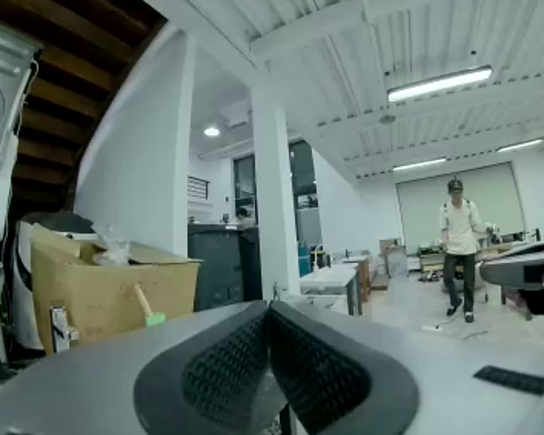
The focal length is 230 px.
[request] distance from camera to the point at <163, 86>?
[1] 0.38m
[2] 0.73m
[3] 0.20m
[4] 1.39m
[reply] 4
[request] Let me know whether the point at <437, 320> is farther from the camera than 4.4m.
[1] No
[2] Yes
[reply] 1
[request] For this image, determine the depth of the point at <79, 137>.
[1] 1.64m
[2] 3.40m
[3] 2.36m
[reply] 1
